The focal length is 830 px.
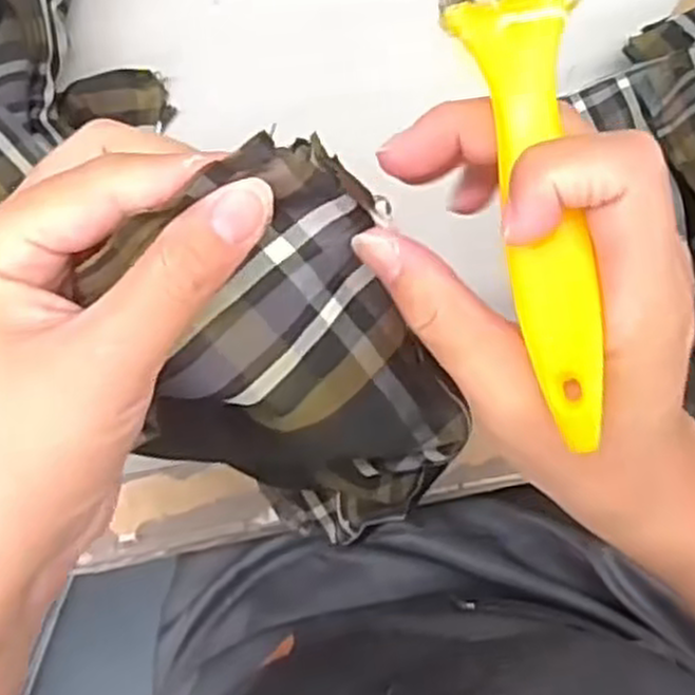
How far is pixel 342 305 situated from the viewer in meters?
0.235

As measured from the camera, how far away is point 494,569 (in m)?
0.519

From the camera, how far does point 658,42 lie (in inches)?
17.36

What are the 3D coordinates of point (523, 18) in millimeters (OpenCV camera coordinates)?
(43, -81, 190)

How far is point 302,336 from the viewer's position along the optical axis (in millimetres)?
232

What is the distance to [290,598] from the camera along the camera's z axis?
0.551m

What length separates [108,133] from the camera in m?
0.223

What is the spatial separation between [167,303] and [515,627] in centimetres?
31.5

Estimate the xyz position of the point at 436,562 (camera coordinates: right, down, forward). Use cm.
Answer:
(5.6, 12.5, 53.7)

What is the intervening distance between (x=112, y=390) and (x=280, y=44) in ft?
1.126

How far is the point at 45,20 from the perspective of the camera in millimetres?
446

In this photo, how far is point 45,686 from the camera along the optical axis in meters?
1.149

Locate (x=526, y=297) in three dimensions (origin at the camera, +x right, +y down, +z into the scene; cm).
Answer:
(4.5, -1.4, 20.7)

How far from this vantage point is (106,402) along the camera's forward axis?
0.194 meters

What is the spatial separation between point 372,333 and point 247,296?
0.043 m
